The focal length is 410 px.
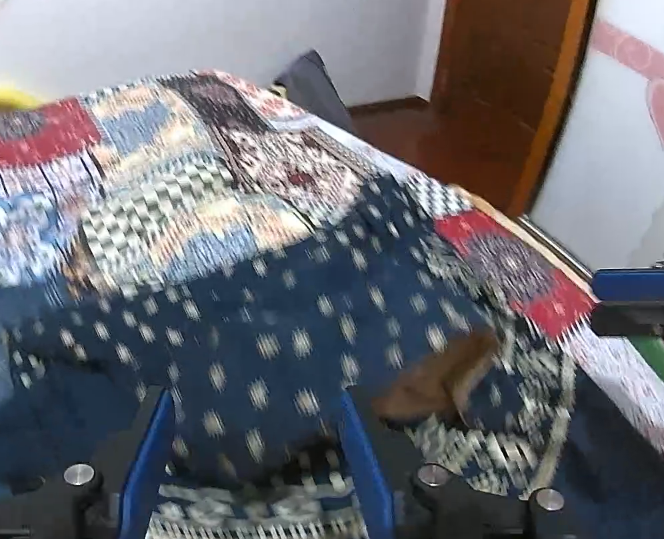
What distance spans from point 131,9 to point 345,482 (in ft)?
4.478

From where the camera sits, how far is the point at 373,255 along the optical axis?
34.9 centimetres

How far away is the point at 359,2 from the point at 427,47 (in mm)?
592

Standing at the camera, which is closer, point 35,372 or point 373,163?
point 35,372

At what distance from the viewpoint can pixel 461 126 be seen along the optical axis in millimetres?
2047

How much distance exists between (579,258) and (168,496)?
4.557ft

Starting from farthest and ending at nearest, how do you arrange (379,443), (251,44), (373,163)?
(251,44)
(373,163)
(379,443)

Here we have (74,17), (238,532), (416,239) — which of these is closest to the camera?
(238,532)

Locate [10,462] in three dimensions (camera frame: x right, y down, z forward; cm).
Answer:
(-23.1, 14.3, 20.5)

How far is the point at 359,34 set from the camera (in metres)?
1.638

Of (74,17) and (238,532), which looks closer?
(238,532)

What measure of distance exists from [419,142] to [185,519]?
191.0 cm

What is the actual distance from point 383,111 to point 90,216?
188.3 cm

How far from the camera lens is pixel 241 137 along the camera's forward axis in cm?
59.2

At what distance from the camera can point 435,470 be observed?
3.10 inches

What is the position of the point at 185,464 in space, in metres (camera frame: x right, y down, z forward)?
(-0.091, 0.126, 0.229)

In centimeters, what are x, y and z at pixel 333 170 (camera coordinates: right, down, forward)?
(0.4, -14.8, 60.3)

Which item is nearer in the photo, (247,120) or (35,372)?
(35,372)

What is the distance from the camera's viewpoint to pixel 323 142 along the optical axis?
665 millimetres

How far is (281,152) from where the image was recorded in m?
0.610

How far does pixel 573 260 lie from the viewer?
1.219 meters

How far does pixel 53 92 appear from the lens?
973mm

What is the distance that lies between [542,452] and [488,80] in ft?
6.529
